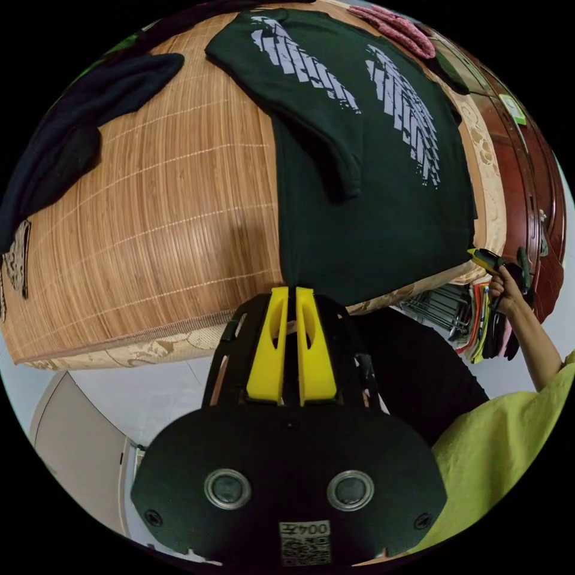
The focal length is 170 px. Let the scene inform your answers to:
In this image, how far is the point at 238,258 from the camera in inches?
7.44

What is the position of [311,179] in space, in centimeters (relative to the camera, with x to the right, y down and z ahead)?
(2.7, -14.2, 18.1)

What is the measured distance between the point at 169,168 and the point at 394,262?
14.23 inches

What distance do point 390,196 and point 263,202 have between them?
0.694 feet

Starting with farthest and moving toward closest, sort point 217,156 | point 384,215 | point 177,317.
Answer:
point 384,215 → point 177,317 → point 217,156

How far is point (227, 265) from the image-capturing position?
0.615ft

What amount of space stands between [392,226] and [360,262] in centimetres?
9.5

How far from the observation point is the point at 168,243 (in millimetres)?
158

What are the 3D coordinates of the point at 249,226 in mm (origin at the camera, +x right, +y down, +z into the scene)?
(-47, -78, 182)

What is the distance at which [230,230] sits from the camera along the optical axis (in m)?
0.177

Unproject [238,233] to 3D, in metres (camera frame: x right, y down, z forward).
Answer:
(-0.060, -0.070, 0.181)

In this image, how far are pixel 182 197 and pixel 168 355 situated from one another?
0.210m

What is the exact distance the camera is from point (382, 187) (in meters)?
0.215

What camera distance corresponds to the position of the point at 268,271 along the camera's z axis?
204mm

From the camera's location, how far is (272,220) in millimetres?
188

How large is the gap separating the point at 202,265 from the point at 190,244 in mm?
29

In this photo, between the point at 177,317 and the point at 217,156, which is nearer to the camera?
the point at 217,156

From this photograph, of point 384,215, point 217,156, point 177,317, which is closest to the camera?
point 217,156

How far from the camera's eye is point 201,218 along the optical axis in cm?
16.3

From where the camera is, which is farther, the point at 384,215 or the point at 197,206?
the point at 384,215

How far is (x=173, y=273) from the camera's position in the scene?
0.169 meters

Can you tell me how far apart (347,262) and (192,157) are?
243 mm

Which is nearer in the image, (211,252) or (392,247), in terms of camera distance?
(211,252)
